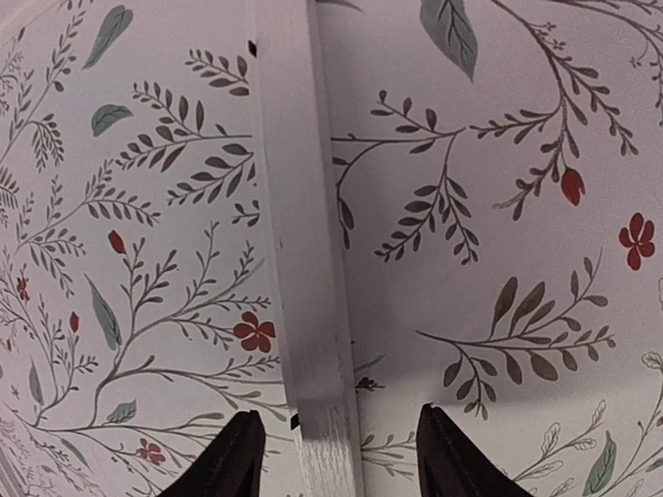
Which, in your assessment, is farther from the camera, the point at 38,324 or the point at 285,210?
the point at 38,324

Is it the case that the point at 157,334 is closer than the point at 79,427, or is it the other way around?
the point at 157,334

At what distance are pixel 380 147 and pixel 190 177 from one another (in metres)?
0.061

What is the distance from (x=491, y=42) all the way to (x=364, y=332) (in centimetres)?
9.5

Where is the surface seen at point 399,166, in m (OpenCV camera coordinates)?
(0.018, -0.022, 0.095)

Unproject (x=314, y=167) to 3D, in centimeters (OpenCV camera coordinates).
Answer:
(-0.5, -2.3, 9.9)

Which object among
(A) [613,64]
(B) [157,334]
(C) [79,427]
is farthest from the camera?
(C) [79,427]

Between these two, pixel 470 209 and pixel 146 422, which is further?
pixel 146 422

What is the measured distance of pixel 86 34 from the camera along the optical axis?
0.357 feet

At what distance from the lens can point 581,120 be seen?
3.26 inches

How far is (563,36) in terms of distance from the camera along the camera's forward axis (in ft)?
0.262

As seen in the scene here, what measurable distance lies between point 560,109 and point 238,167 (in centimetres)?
9.9

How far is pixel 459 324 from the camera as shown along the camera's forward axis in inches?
3.82

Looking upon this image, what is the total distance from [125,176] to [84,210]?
0.028 m

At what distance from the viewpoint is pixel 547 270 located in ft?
0.297

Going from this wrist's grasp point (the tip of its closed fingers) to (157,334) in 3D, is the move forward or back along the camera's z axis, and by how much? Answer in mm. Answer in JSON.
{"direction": "forward", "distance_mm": 23}

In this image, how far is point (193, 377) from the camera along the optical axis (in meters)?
0.116

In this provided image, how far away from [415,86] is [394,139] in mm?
17

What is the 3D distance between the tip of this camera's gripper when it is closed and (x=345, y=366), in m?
0.019

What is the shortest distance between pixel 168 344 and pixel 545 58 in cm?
15.8

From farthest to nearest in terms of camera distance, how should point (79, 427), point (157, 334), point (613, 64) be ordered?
point (79, 427)
point (157, 334)
point (613, 64)

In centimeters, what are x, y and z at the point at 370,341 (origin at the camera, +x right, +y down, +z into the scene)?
(1.1, 2.8, 10.2)

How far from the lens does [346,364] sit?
0.104m

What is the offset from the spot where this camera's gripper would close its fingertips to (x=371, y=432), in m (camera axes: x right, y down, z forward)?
(0.011, 0.010, 0.013)

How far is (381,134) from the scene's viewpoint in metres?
0.095

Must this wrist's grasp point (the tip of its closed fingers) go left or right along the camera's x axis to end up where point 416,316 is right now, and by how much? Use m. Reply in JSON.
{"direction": "right", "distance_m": 0.023}

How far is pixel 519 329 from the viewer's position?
0.094 metres
